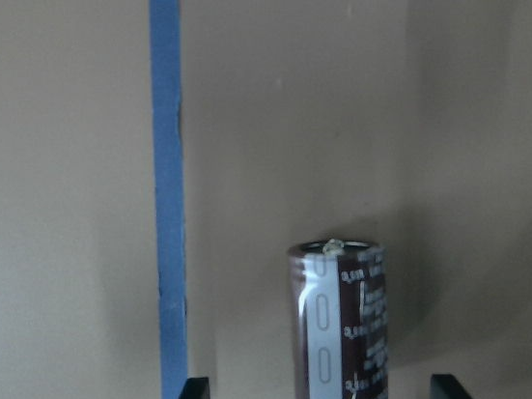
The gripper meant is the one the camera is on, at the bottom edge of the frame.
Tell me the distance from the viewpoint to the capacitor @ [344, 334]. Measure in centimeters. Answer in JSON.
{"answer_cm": 12.8}
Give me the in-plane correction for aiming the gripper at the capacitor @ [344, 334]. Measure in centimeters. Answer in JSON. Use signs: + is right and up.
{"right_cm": 0.5, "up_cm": 3.2}
